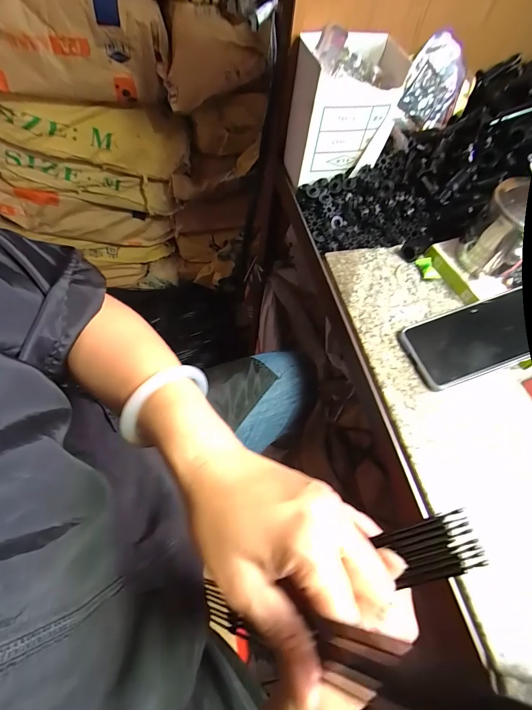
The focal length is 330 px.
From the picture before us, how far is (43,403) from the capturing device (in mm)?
225

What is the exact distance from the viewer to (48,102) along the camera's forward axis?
0.744m

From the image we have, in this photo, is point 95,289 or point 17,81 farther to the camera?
point 17,81

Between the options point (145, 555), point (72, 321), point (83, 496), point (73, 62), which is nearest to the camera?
point (83, 496)

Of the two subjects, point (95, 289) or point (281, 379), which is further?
point (281, 379)

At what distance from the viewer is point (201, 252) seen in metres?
1.255

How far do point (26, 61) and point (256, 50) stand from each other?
483 mm

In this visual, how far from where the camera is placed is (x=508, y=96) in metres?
0.466

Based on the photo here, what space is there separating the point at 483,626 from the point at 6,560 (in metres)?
0.311

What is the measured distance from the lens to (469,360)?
0.335 meters

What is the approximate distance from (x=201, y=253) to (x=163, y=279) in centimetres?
18.2

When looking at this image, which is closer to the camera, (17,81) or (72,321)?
(72,321)

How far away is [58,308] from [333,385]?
914 millimetres

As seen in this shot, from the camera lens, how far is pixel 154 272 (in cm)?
130.0

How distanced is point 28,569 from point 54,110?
0.974 metres

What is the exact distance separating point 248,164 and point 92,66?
0.411 m

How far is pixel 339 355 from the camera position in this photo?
942mm

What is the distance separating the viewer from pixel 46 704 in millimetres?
167

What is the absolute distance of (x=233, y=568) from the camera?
0.505ft

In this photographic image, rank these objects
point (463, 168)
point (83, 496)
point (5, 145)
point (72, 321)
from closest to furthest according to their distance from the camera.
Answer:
point (83, 496)
point (72, 321)
point (463, 168)
point (5, 145)

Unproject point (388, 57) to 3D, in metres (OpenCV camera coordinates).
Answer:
(0.160, -0.386, 0.429)

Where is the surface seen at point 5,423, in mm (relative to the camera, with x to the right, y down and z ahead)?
(-148, 39, 188)

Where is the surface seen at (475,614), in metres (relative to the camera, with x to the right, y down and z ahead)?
(0.156, 0.193, 0.247)
